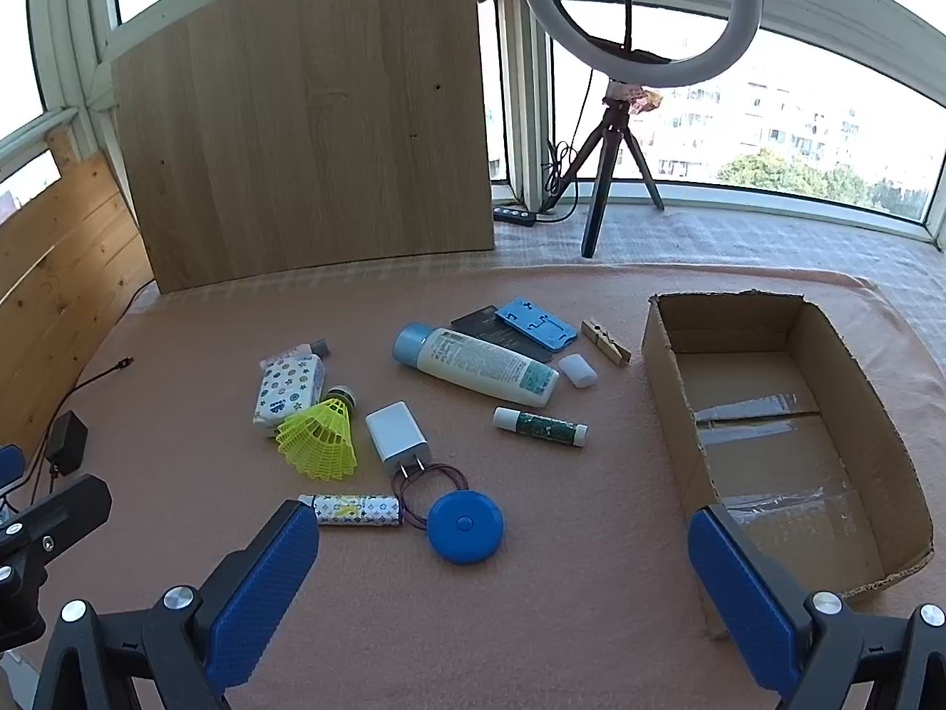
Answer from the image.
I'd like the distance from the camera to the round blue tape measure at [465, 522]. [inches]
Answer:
10.7 inches.
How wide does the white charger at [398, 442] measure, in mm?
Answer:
35 millimetres.
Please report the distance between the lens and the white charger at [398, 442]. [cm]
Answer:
30.9 centimetres.
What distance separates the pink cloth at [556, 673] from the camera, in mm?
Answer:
213 millimetres.
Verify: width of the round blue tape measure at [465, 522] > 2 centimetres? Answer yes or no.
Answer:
Yes.
